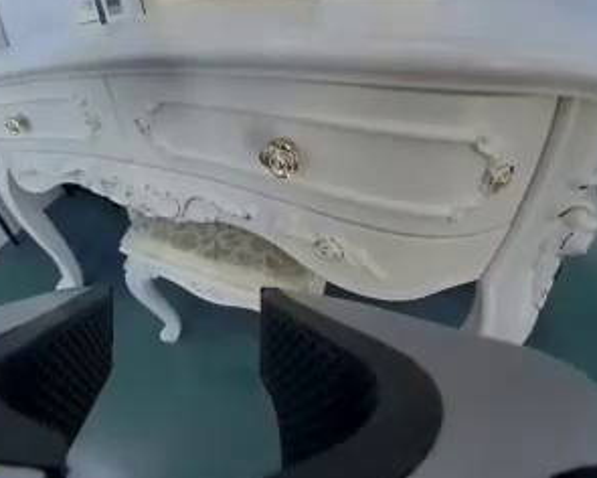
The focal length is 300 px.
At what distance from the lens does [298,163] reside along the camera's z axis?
0.25 m

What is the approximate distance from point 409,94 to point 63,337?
214 mm

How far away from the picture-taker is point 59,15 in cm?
51.9

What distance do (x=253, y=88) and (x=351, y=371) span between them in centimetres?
19.9

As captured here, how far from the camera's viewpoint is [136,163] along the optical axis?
0.33m

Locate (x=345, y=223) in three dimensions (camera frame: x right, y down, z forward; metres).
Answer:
(0.041, -0.013, 0.284)

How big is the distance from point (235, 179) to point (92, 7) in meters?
0.52

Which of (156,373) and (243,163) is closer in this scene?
(243,163)

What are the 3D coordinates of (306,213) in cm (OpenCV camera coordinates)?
(0.8, -2.3, 29.1)

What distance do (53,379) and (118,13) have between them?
0.35 m

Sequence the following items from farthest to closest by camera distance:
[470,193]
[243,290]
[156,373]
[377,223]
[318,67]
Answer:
[156,373] > [243,290] > [377,223] > [470,193] > [318,67]

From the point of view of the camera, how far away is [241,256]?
480mm

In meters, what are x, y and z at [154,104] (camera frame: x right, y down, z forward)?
(-0.135, -0.127, 0.254)

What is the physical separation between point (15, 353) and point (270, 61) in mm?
206

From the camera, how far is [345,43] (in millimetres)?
169

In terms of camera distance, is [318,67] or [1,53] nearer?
[318,67]

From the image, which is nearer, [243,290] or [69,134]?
[69,134]

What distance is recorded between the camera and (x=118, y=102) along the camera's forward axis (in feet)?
0.87

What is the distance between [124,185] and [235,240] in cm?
20.0

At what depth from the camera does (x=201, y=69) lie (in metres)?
0.21

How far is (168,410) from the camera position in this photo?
0.71 metres

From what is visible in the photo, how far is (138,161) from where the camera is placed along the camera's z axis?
32.4 centimetres

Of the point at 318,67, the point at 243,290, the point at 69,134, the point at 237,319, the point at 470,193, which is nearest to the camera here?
the point at 318,67
